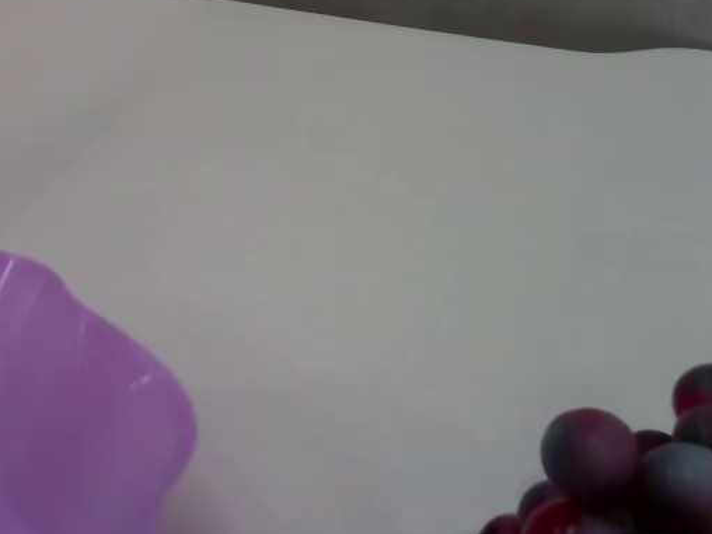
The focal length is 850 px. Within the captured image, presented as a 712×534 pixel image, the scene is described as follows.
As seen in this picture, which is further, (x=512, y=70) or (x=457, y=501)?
(x=512, y=70)

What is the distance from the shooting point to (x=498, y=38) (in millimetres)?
501

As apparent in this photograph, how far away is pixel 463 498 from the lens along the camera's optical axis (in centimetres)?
23.9

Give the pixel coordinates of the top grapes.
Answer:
(651, 475)

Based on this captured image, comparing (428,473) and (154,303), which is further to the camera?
(154,303)

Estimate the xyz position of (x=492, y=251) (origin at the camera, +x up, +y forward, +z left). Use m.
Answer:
(0.006, 0.324, -0.052)

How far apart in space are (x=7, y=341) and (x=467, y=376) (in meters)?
0.138

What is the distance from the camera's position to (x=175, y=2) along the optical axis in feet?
1.674

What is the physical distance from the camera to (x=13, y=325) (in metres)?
0.230

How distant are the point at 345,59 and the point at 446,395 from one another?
23.9cm

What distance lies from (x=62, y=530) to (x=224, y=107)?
24.3 cm

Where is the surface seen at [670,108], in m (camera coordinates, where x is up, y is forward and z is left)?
(0.075, 0.406, -0.149)

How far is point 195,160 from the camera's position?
0.374 meters

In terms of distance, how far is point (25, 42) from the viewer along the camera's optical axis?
1.532 feet

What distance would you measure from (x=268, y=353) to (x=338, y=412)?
1.36 inches

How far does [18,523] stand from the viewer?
0.736 feet

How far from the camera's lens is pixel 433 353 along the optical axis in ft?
0.926
